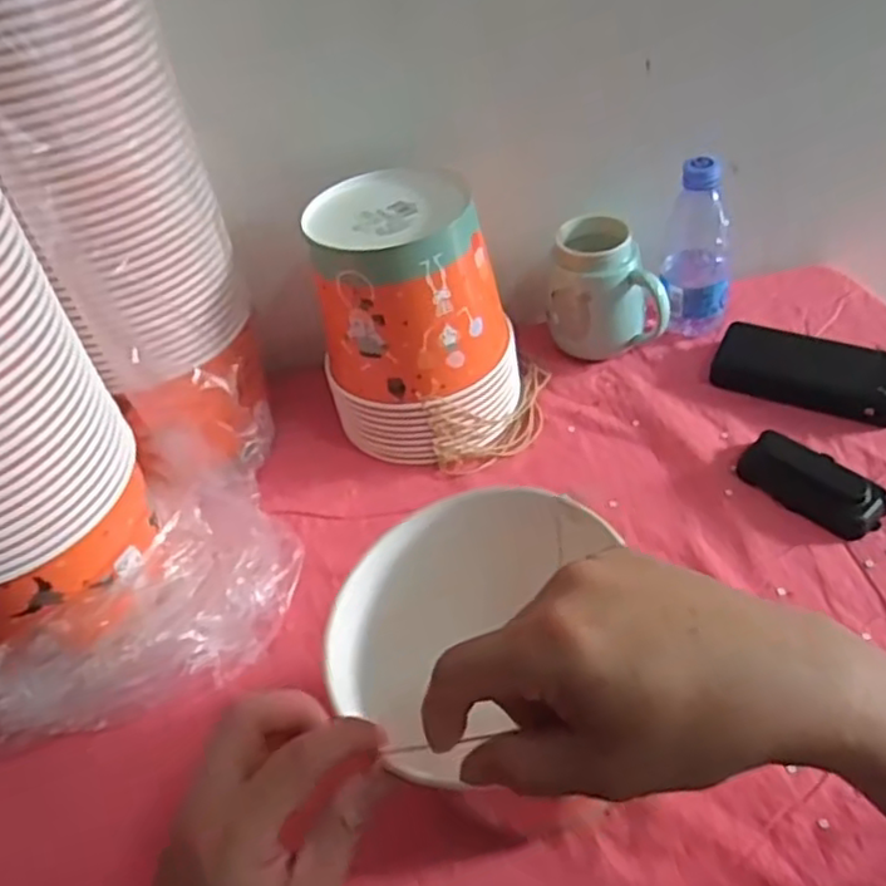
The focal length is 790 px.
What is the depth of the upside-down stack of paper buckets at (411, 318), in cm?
64.3
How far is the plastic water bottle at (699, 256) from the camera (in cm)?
70.6
